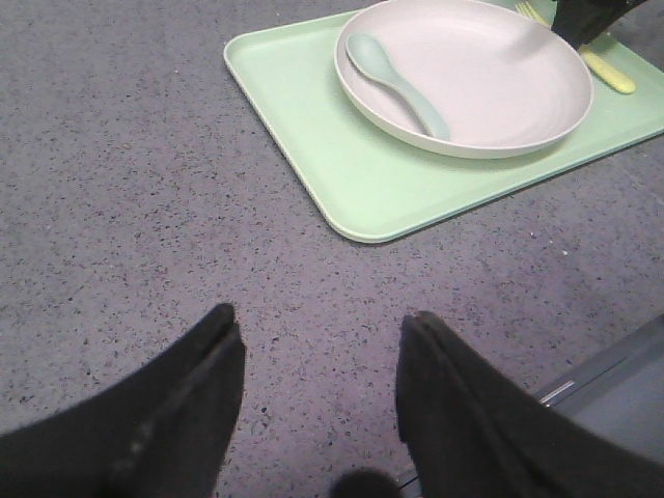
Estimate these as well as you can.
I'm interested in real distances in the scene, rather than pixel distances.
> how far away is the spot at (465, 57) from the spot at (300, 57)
0.160m
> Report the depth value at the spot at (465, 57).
0.497m
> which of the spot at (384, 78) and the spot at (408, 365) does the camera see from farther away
the spot at (384, 78)
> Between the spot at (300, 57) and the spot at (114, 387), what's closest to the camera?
the spot at (114, 387)
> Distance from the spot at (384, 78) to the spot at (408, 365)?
0.372m
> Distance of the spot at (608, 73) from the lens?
0.489m
